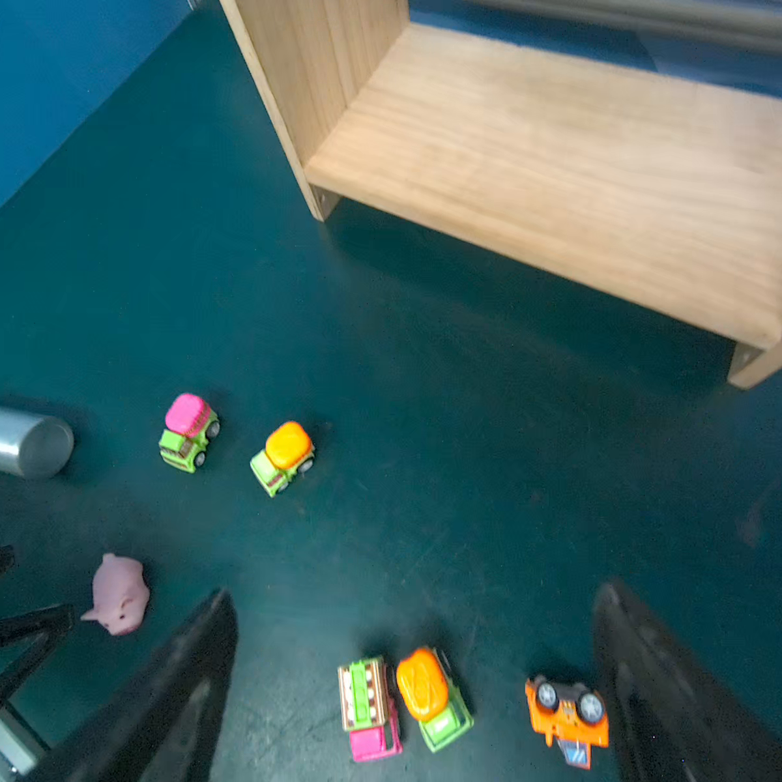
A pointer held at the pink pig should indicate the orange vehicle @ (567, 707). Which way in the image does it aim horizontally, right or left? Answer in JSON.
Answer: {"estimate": "right"}
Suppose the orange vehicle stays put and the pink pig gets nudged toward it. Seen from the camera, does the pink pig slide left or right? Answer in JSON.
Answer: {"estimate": "right"}
